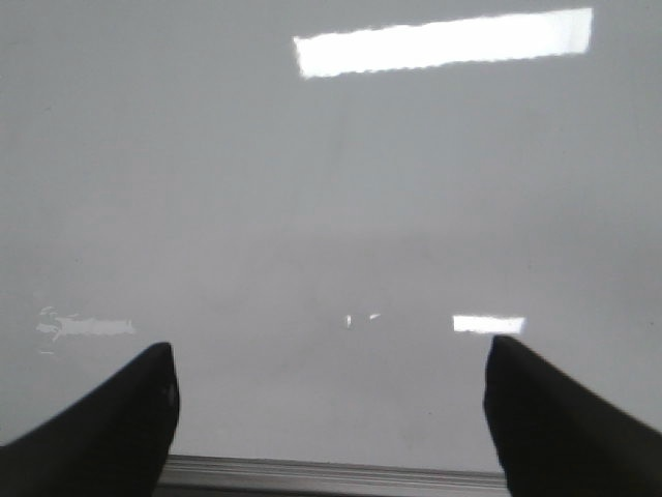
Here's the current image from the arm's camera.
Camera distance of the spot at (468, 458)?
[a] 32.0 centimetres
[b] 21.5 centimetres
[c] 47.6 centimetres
a
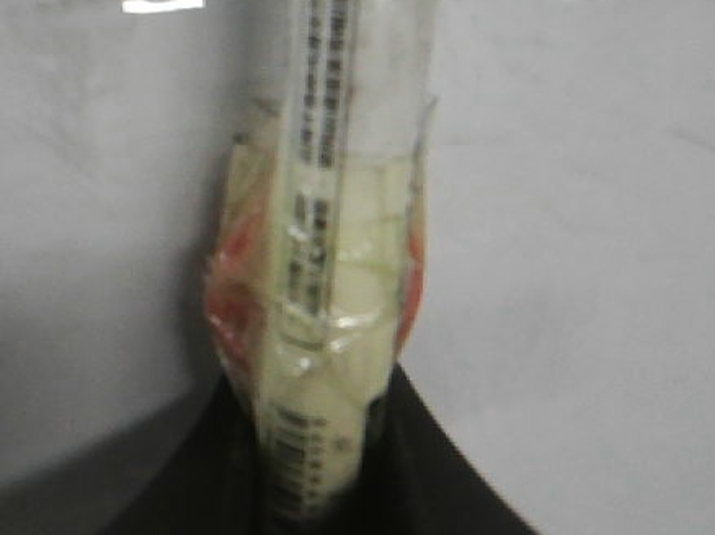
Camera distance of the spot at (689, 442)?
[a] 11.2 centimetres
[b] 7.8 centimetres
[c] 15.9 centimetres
c
